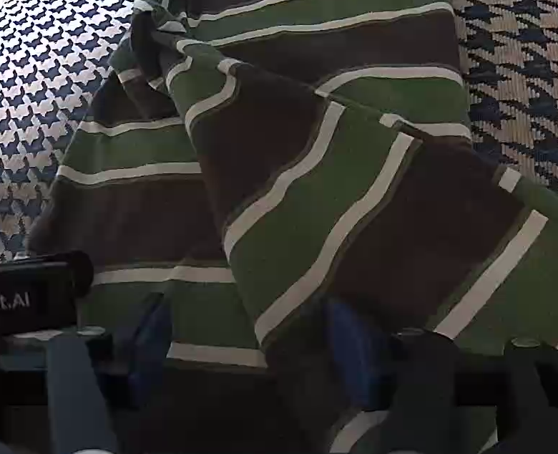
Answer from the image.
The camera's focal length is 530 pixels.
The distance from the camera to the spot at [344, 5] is 25.7 cm.
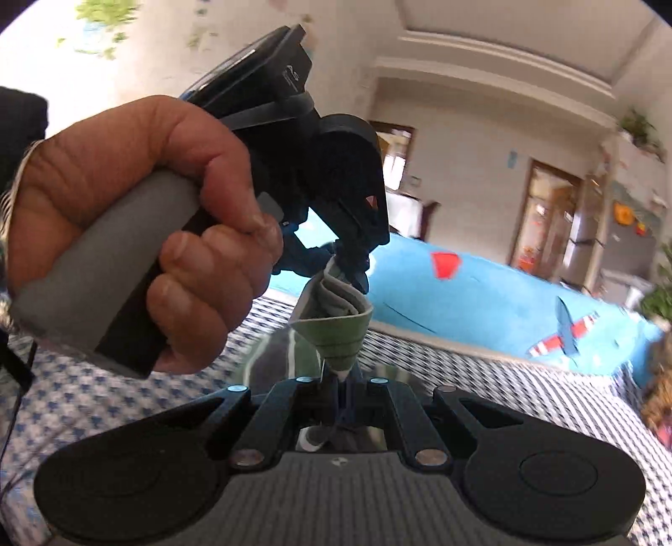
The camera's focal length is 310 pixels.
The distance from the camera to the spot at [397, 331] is 55.9 cm.
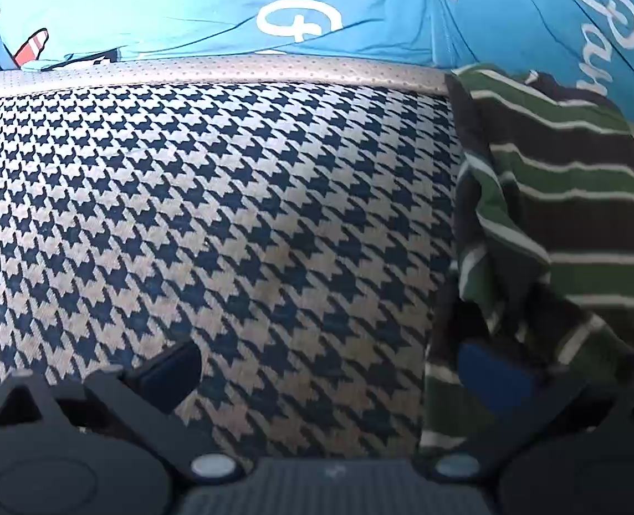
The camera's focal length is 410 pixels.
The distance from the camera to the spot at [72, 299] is 21.1 cm.
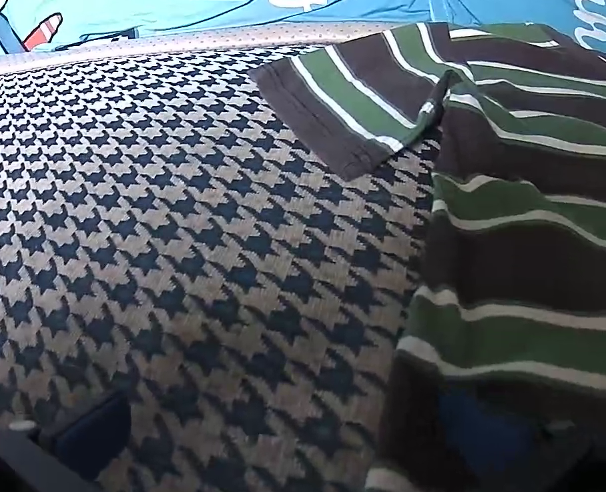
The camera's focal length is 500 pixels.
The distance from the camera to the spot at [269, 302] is 20.7 cm.
